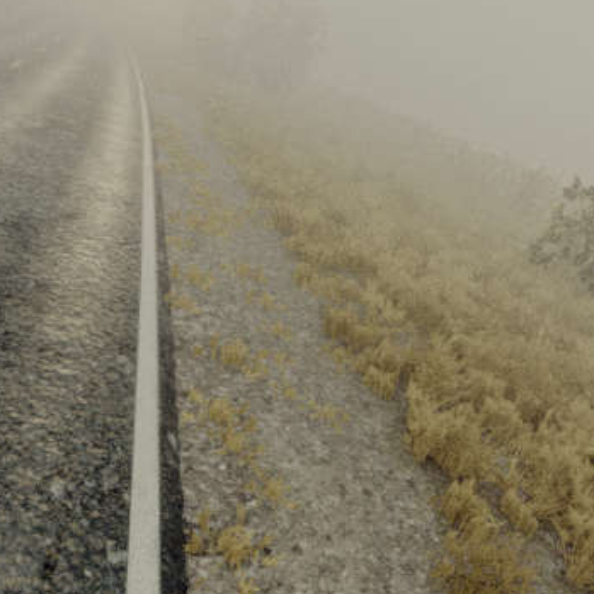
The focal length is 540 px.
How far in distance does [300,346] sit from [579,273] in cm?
837

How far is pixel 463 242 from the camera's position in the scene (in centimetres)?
1131

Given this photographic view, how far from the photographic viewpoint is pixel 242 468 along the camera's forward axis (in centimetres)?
415

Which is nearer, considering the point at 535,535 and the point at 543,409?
the point at 535,535

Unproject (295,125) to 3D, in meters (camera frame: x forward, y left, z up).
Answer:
(21.50, 0.03, 6.99)

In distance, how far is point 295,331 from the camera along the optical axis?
6.35m

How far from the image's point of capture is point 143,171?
10030 mm

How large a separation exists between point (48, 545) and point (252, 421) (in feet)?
5.78

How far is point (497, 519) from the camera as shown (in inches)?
173

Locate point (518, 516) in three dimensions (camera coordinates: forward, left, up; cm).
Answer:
(438, -176, -172)

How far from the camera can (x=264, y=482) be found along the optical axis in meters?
4.10

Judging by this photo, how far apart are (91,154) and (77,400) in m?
7.02

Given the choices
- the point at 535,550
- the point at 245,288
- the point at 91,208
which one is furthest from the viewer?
the point at 91,208

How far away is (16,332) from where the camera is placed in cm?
454

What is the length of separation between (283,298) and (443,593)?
4.06m

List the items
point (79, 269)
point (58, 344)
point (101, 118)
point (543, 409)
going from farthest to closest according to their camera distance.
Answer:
point (101, 118) > point (543, 409) > point (79, 269) > point (58, 344)

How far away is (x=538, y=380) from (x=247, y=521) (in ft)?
13.4

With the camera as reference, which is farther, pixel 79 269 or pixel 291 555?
pixel 79 269

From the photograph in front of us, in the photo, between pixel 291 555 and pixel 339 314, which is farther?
pixel 339 314

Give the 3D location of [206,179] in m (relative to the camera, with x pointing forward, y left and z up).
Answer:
(11.39, 1.86, 2.50)

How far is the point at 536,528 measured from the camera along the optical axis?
443cm

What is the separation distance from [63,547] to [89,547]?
12 centimetres

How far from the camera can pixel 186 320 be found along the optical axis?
5.79 meters
